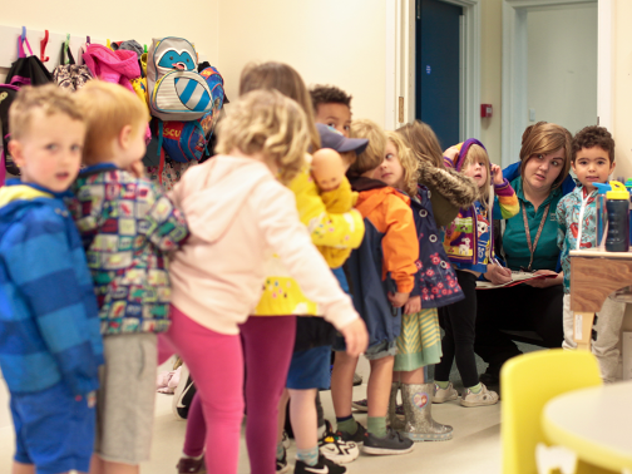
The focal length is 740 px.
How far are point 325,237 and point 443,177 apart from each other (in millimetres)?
816

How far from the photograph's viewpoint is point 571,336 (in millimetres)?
2753

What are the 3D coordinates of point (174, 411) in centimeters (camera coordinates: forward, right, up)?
(281, -53, -66)

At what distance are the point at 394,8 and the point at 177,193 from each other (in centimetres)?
214

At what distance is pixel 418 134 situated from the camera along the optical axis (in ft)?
8.71

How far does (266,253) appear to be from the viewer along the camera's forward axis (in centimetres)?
165

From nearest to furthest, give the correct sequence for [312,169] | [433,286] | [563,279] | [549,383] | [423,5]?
[549,383]
[312,169]
[433,286]
[563,279]
[423,5]

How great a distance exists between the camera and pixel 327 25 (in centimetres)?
372

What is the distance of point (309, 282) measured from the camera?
59.7 inches

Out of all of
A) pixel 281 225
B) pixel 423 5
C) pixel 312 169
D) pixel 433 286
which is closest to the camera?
pixel 281 225

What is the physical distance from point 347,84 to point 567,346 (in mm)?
1673

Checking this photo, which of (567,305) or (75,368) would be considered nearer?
(75,368)

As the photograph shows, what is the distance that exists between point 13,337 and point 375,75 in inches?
98.8

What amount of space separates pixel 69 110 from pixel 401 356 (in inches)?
56.5

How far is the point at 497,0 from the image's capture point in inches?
215

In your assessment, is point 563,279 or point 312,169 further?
point 563,279

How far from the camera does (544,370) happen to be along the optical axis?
1.27m

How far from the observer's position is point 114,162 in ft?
5.22

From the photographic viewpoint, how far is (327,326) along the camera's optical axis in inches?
80.5

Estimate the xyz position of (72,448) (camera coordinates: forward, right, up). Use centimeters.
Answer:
(144, -47, -41)

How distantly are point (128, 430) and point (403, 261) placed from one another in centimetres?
105

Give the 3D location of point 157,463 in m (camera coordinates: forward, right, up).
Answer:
(2.34, -0.50, -0.71)

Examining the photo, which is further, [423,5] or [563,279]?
[423,5]
